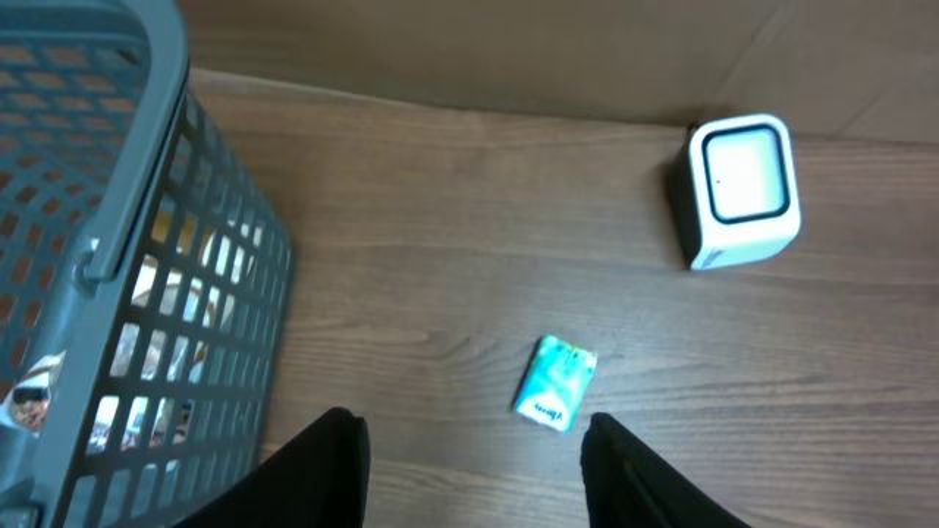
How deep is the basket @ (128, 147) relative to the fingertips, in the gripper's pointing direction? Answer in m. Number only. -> 0.150
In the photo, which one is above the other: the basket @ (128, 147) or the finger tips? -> the basket @ (128, 147)
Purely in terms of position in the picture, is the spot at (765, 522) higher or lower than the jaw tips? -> lower
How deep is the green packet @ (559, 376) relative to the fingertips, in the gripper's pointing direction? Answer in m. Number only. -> 0.265
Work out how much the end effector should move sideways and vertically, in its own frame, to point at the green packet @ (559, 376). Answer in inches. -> right by 3.1, down by 7.9
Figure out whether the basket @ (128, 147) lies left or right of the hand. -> left
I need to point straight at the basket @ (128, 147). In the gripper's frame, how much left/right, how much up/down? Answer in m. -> left by 0.159, up by 0.025
